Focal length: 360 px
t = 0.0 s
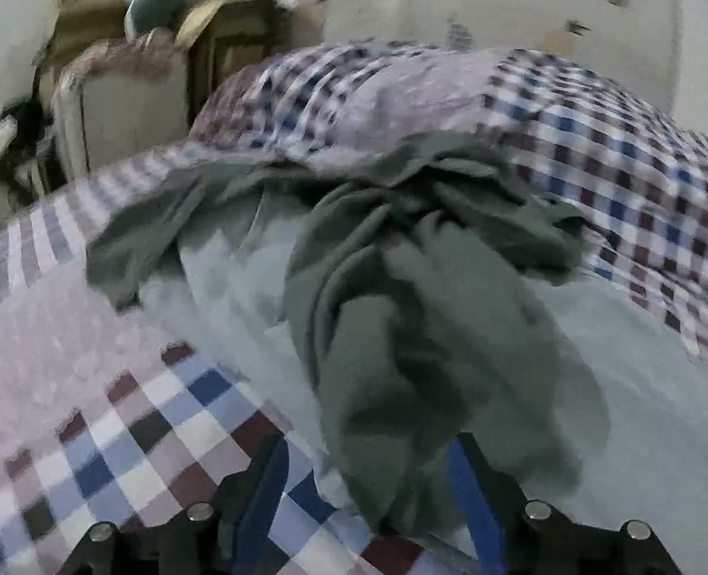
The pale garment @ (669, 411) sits 17.3 centimetres from the camera.
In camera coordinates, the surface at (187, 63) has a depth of 90.2 centimetres.
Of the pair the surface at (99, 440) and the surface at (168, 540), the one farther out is the surface at (99, 440).
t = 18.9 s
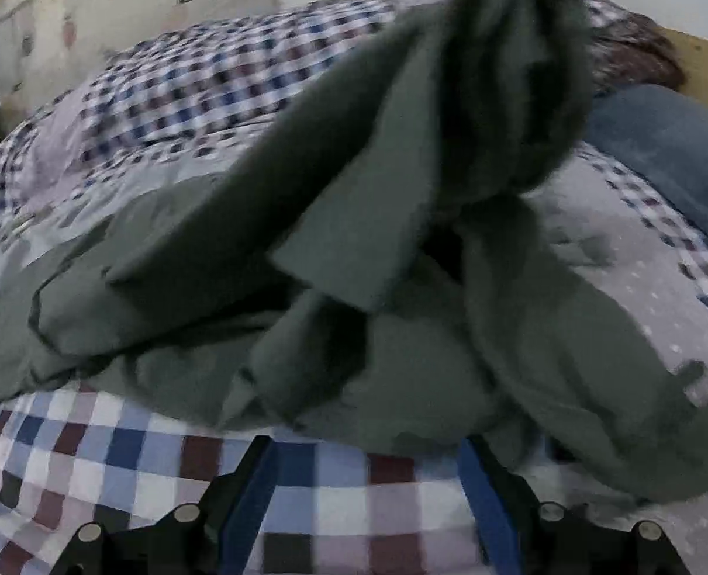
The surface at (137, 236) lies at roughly 28.0 centimetres from the camera.
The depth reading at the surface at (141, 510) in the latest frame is 13.3 centimetres.
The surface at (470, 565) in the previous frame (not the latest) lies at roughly 12.1 centimetres from the camera.
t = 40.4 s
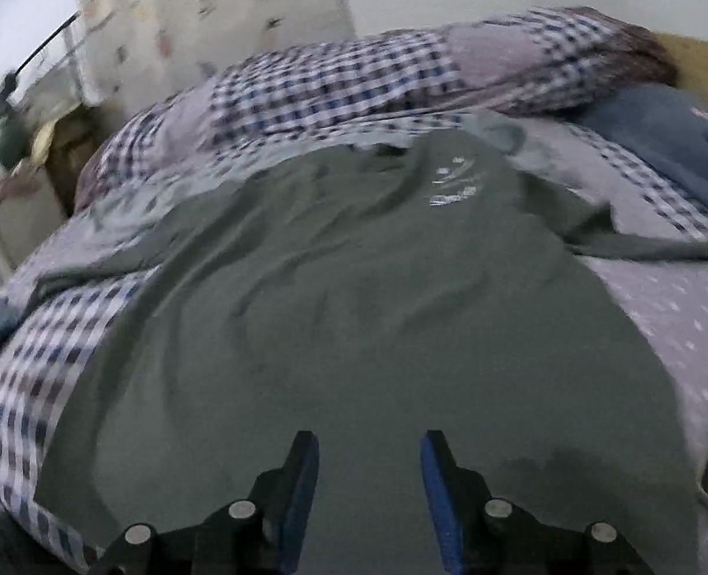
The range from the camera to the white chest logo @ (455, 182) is 40.3 centimetres.
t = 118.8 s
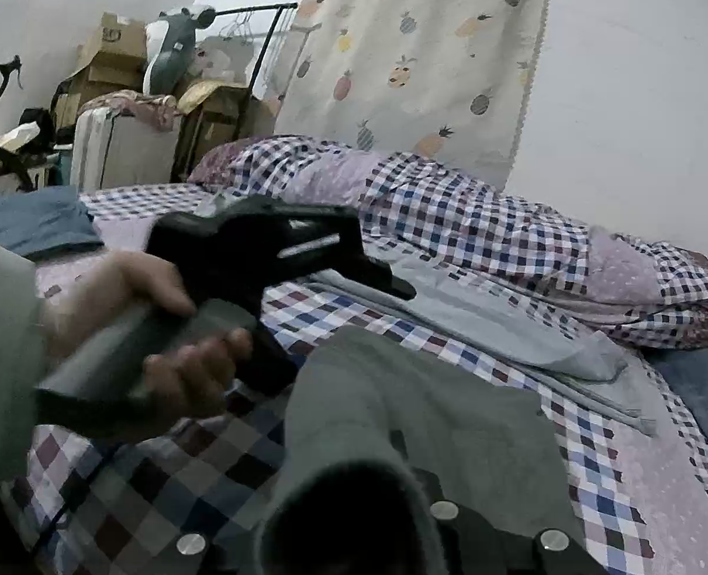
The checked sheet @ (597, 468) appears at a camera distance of 32.6 centimetres.
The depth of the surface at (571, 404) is 45.7 centimetres.
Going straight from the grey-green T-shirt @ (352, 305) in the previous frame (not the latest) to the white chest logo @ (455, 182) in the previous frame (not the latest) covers 22.5 centimetres.
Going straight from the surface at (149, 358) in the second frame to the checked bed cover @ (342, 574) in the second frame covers 15.9 centimetres.
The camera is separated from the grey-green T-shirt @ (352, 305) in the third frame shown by 27.4 centimetres.
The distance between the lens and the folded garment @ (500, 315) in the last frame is 64.5 centimetres.
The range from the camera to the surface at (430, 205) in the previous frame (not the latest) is 38.4 centimetres.
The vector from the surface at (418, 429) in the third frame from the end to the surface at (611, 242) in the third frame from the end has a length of 30.0 centimetres.
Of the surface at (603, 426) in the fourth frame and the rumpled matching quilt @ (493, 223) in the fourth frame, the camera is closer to the surface at (603, 426) in the fourth frame.
